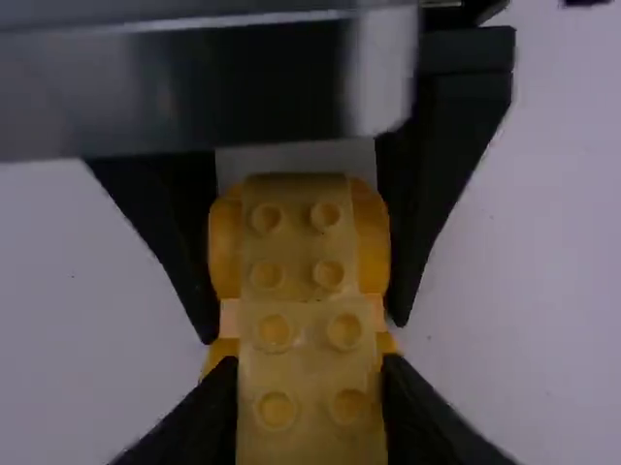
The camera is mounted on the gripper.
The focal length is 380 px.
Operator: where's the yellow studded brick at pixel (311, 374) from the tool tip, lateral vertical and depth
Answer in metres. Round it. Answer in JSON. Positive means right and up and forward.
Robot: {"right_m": 0.00, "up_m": 0.01, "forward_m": -0.01}
